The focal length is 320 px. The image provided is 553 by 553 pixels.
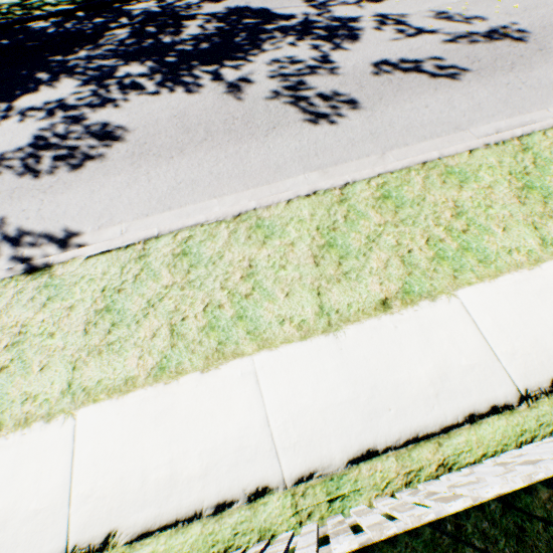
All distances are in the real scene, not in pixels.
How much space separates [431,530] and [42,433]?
11.5ft

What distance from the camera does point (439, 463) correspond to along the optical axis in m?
2.57

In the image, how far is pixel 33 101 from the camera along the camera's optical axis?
22.0 ft

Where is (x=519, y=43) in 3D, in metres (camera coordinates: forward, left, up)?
(5.99, -4.59, 4.38)

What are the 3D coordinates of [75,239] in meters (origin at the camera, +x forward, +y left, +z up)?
(4.54, 2.75, 0.50)

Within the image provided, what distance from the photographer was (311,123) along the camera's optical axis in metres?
5.38

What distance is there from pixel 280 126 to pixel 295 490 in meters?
5.11

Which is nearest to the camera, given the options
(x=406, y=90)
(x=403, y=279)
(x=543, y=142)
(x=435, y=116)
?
(x=403, y=279)

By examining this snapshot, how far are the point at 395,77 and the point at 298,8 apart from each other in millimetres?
3806

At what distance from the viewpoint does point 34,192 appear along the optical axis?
5.17 meters

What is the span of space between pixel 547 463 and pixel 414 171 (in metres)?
3.70

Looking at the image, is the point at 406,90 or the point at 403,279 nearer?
the point at 403,279

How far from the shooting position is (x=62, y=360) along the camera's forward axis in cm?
346

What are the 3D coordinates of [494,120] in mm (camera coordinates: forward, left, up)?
(4936, -3394, 2429)

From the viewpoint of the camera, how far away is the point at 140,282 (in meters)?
3.89

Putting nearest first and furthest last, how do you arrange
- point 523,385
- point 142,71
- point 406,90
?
point 523,385, point 406,90, point 142,71

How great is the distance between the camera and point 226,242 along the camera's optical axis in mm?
4065

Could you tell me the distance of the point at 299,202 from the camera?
14.1 feet

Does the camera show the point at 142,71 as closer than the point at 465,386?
No

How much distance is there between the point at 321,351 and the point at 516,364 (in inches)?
71.4

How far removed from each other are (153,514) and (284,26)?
8991 mm

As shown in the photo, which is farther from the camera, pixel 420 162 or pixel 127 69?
pixel 127 69

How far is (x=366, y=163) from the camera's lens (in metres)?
4.73
